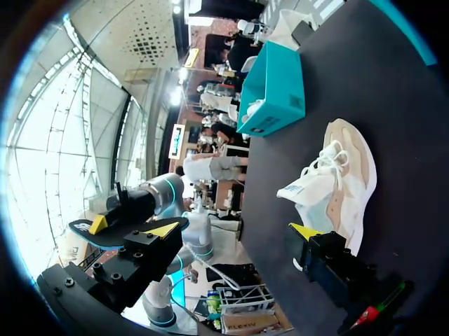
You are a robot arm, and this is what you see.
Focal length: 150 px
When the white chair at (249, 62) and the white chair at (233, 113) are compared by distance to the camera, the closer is the white chair at (249, 62).
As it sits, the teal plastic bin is fourteen centimetres tall.
